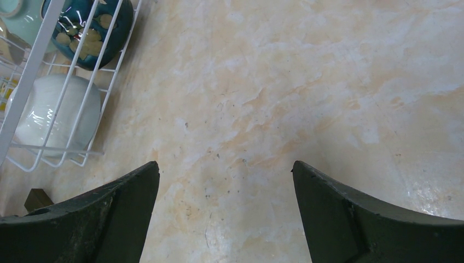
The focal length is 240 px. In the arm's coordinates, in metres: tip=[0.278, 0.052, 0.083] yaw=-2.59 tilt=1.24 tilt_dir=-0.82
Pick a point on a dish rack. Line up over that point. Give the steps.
Dish rack: pixel (38, 60)
Going straight down, the gripper lands at: (266, 178)
Gap right in the image ≈ -0.185 m
Gap up in the image ≈ 0.110 m
Image right, in the arm's axes = (cos(yaw), sin(yaw)) = (cos(-2.59), sin(-2.59)) = (-0.852, -0.524)
Image up, in the arm's axes = (-sin(yaw), cos(yaw)) = (0.524, -0.852)
Move = gap right × image right + gap up × image up = -0.185 × (-0.852, -0.524) + 0.110 × (0.524, -0.852) = (0.215, 0.003) m
Target = tip + move = (0.278, 0.052) + (0.215, 0.003) = (0.493, 0.055) m
Distance to move = √(0.215² + 0.003²) = 0.215 m
Lined up already (within 0.02 m)? 0.215 ≥ 0.02, so no
